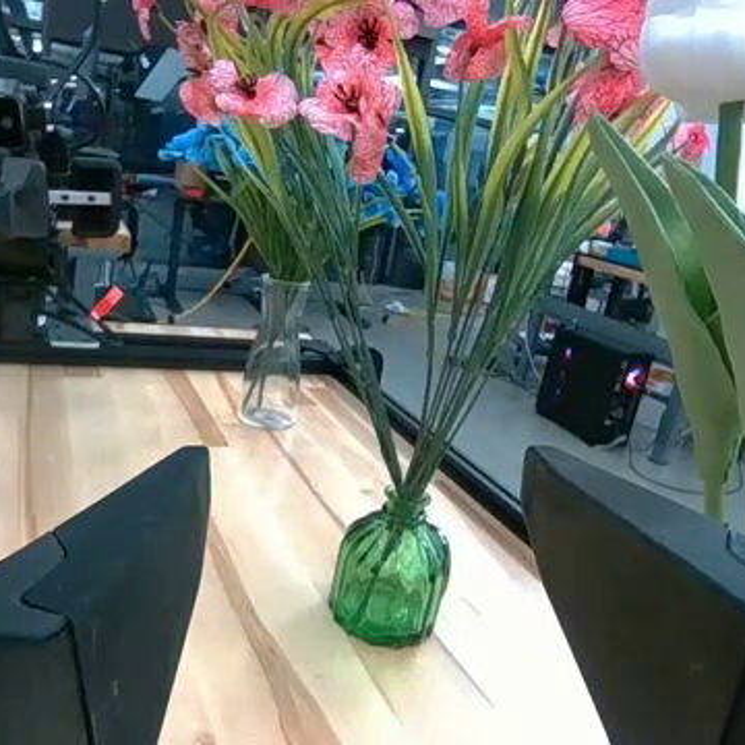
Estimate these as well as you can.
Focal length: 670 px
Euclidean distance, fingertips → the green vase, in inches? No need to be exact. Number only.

11

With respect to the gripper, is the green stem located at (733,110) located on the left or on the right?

right

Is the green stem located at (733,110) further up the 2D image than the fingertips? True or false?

true

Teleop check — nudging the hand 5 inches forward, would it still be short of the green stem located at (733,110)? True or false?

false

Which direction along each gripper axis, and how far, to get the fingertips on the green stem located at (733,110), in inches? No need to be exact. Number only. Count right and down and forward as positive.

(3, -2, 2)

